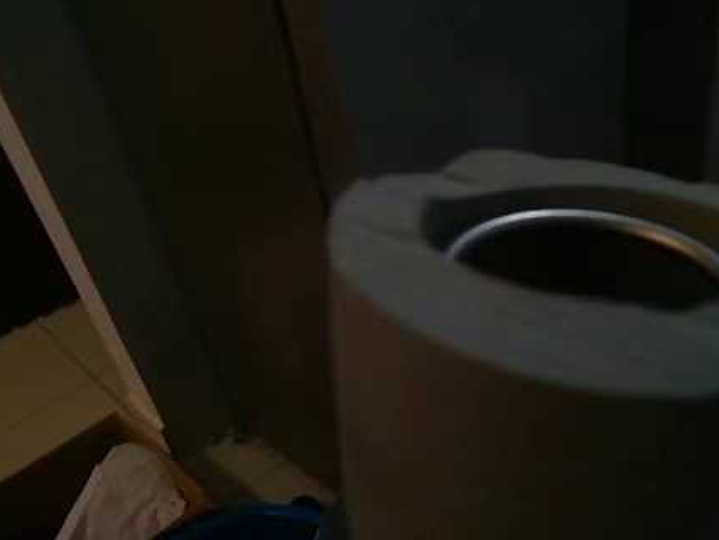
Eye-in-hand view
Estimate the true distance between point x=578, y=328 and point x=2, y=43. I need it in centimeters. 97.5
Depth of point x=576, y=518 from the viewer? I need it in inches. 2.6
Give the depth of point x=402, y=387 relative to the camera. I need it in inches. 2.7
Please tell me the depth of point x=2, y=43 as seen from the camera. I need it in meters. 0.879
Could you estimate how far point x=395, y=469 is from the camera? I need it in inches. 2.8
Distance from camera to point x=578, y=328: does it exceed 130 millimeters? no
